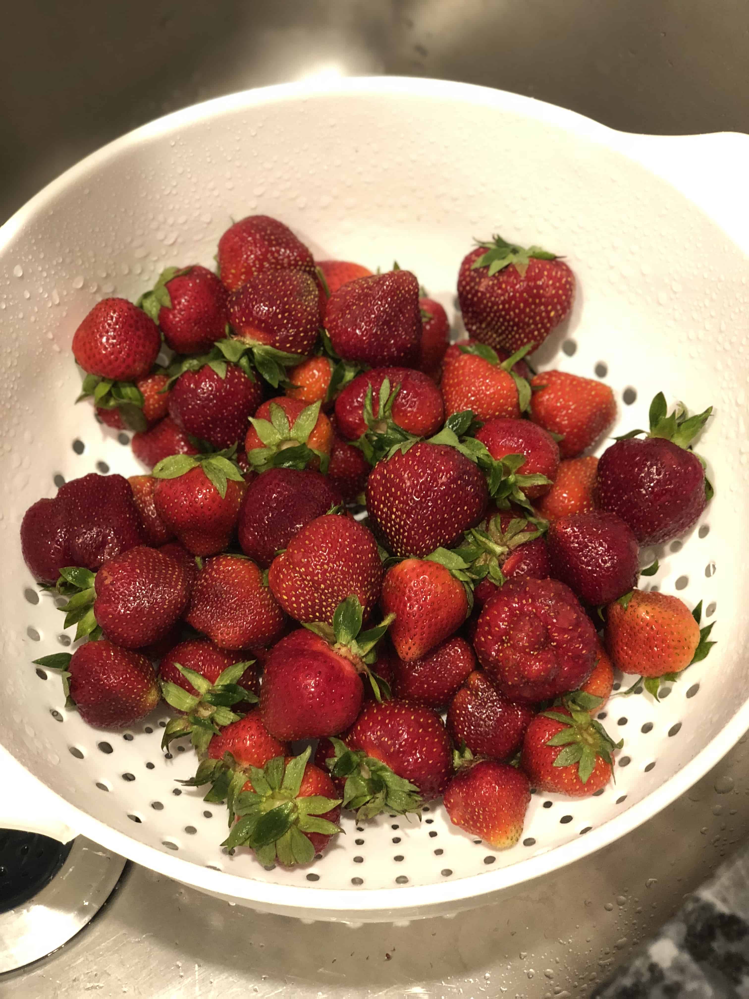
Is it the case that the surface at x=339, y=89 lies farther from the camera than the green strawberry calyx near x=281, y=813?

Yes

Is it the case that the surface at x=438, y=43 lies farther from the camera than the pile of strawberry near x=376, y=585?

Yes

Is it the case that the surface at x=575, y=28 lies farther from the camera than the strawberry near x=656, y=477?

Yes

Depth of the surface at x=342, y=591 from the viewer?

About 34.4 cm

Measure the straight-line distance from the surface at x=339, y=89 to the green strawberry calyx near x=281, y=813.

About 24.7 cm

